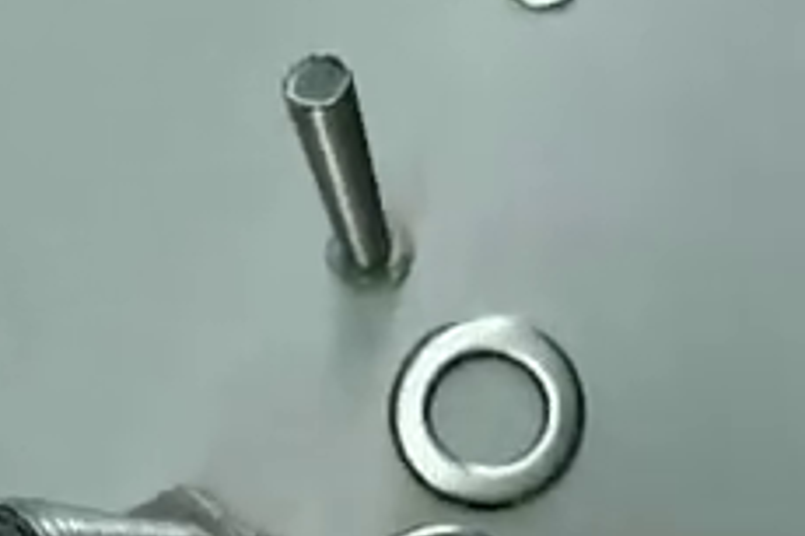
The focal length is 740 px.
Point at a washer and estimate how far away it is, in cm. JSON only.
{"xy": [509, 338], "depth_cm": 14.6}
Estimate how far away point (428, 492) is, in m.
0.137
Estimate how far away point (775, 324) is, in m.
0.144
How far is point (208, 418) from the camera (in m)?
0.143
